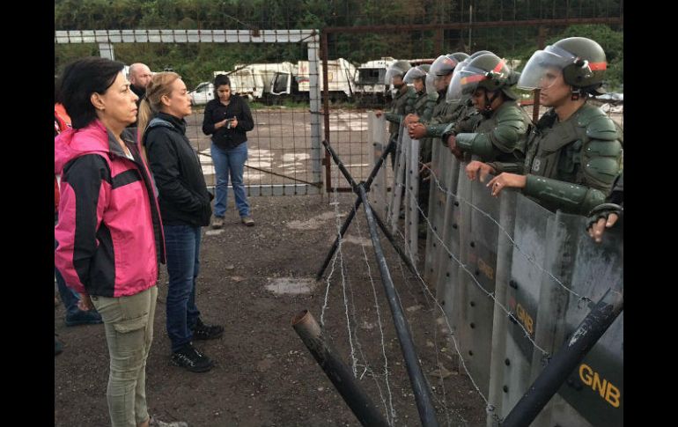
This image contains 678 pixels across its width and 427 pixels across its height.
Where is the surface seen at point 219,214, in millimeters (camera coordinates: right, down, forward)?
(-1750, 13, 7676)

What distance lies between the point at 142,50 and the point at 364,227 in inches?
586

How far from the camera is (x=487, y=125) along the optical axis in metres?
4.33

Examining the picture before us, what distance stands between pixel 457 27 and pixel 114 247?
21.7ft

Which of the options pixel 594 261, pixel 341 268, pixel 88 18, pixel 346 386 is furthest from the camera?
pixel 88 18

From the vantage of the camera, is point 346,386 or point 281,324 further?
point 281,324

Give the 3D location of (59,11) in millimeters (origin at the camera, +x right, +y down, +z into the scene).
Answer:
(-14805, -10725, 27719)

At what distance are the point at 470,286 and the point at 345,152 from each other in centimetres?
1098

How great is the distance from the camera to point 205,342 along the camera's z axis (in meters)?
4.55

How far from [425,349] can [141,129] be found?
2831 millimetres

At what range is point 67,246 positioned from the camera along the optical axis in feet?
8.00

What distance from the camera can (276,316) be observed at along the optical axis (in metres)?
5.05

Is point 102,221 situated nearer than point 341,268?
Yes

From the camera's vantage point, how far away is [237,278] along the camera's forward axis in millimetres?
5984

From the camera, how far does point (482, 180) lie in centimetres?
330

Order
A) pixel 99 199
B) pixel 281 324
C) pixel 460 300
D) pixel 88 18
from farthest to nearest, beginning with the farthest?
1. pixel 88 18
2. pixel 281 324
3. pixel 460 300
4. pixel 99 199

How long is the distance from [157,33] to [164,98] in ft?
15.9

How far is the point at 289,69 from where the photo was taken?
27.1 m

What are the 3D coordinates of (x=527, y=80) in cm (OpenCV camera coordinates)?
(120, -85, 333)

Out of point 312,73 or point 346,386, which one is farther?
point 312,73

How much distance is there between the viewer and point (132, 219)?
2631mm

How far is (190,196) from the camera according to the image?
12.3 feet

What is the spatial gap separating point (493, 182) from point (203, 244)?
5.02 m
